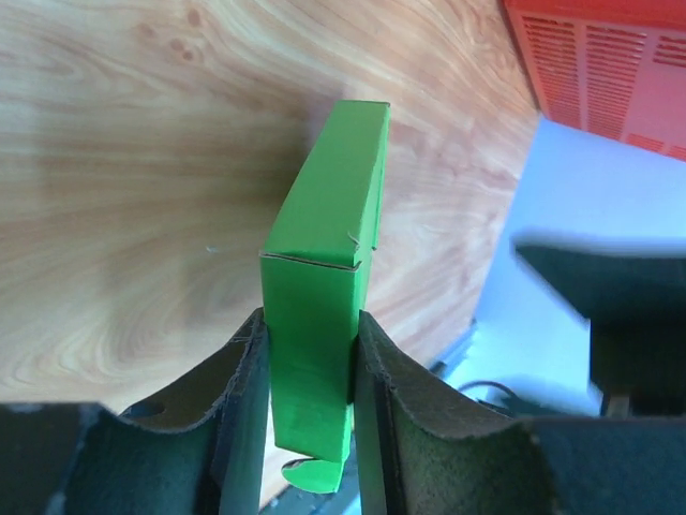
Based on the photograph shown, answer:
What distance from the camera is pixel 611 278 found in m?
0.239

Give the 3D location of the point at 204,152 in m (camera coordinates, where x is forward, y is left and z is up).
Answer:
(0.168, 0.051, 0.039)

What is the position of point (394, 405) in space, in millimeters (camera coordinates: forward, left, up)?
(76, -8, -24)

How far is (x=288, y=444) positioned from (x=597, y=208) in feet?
2.413

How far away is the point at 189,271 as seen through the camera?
0.596ft

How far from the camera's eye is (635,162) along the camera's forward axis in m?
0.717

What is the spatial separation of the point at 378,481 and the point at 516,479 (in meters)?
0.052

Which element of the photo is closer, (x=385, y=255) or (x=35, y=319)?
(x=35, y=319)

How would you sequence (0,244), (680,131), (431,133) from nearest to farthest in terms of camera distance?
(0,244) → (431,133) → (680,131)

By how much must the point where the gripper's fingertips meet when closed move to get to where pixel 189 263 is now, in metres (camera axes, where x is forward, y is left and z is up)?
(0.031, 0.051, 0.017)

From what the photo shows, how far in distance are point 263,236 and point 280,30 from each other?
0.088 meters

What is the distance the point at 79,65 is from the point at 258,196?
93 millimetres

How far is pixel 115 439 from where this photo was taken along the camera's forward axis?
36 millimetres

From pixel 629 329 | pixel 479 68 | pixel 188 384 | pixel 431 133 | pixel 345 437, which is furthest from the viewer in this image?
pixel 479 68

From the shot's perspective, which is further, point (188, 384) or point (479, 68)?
point (479, 68)

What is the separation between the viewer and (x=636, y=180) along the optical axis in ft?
2.359

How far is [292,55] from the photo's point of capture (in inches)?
7.55

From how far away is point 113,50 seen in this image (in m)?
0.126

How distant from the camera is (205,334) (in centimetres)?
20.3

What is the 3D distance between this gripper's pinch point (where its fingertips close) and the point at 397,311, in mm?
292

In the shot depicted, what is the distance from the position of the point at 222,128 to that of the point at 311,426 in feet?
0.365

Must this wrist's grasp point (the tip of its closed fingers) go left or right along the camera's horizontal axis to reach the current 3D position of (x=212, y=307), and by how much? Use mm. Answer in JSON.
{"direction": "left", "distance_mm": 47}

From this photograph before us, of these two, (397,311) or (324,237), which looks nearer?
(324,237)

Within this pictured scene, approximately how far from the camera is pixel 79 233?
0.135 meters

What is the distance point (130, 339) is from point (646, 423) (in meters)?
0.167

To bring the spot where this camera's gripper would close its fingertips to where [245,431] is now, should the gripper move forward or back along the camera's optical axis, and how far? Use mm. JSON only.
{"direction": "back", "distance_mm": 65}

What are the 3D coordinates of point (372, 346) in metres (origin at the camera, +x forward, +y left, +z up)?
(0.108, -0.007, -0.021)
